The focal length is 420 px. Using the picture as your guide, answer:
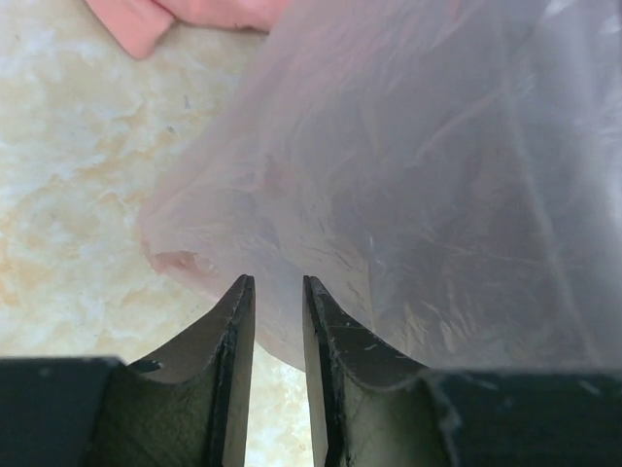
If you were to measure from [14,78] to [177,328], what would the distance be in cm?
20.2

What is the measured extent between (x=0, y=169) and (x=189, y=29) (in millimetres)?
172

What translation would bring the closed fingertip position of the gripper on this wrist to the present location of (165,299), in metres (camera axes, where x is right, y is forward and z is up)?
(-0.092, 0.143, -0.027)

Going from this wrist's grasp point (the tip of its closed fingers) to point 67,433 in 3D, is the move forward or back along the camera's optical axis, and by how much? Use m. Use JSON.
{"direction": "back", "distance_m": 0.117}

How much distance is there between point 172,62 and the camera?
31.3 centimetres

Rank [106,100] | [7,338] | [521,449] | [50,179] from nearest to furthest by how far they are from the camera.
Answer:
[521,449]
[7,338]
[50,179]
[106,100]

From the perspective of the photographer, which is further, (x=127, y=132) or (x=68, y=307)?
(x=127, y=132)

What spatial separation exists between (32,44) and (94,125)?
0.067 metres

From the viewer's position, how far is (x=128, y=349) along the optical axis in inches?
10.89

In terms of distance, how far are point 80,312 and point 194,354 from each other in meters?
0.226

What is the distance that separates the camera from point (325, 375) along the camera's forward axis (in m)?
0.103

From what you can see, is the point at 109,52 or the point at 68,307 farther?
the point at 109,52

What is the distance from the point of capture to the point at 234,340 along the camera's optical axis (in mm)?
106

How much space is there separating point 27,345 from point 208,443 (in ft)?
0.775

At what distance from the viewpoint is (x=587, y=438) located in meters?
0.034

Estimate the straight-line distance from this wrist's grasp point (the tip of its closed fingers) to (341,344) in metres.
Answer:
0.058

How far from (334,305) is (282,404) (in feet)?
0.753

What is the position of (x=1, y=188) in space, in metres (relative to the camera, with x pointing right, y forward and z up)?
(-0.199, 0.253, 0.029)

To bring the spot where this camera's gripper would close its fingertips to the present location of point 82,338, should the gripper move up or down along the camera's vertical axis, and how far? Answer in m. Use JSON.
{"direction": "down", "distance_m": 0.050}

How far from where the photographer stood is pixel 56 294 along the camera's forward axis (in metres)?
0.260

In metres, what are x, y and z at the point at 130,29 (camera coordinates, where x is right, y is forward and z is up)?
(-0.126, 0.282, 0.142)

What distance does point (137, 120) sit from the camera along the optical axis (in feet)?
0.973

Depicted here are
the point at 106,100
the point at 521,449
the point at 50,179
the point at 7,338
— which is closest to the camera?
the point at 521,449

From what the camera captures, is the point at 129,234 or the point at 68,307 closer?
the point at 68,307

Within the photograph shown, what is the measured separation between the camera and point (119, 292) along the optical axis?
0.278 meters

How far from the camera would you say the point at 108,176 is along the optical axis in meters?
0.283

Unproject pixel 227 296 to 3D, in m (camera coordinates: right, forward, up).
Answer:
(-0.026, 0.127, -0.019)
